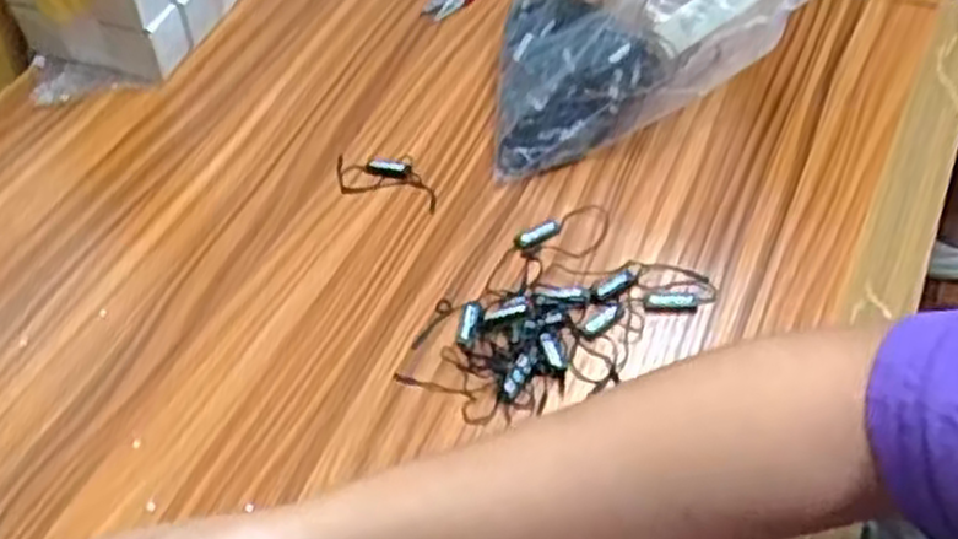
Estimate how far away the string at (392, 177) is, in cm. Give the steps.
Endpoints: (335, 169), (435, 190)
True size ≈ 6.5 cm
Size in the image = √((435 − 335)² + (190 − 169)²) = 102 px
Focal length ≈ 970 px
Distance from the camera = focal length × true size ÷ size in the image = 970 × 6.5 ÷ 102 = 61.8 cm
